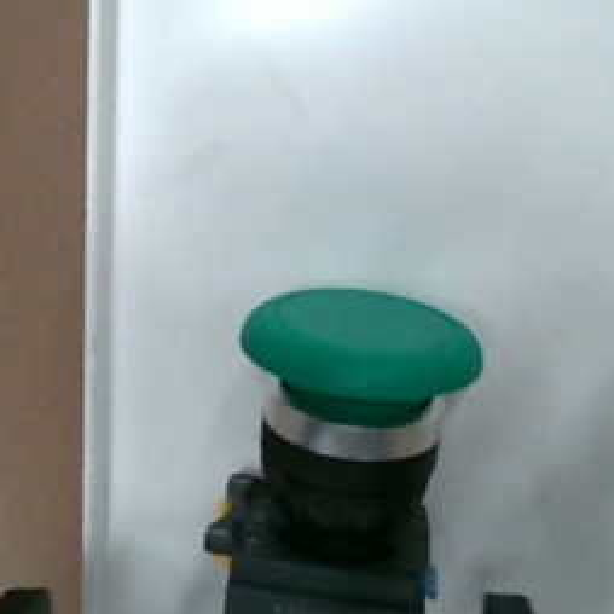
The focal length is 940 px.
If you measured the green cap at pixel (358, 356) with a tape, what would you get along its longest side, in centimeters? My estimate is 4.5 cm.
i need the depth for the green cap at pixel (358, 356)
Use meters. About 0.172 m from the camera.
